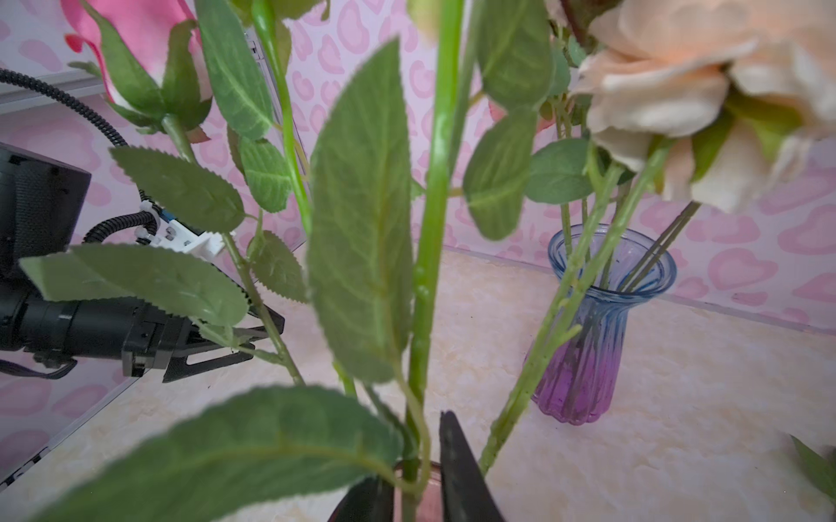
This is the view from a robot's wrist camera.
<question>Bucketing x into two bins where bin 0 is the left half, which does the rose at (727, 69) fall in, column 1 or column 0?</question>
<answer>column 1</answer>
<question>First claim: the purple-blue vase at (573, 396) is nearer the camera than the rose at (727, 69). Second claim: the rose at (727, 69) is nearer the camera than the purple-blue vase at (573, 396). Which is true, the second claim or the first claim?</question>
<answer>the second claim</answer>
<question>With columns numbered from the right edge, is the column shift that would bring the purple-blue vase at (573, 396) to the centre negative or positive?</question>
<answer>positive</answer>
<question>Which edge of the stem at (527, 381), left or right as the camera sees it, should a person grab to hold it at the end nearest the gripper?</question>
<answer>left</answer>
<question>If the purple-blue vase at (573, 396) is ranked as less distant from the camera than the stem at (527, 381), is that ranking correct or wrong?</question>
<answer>wrong</answer>
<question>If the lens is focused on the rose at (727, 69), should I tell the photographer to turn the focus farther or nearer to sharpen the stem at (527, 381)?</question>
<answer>farther</answer>
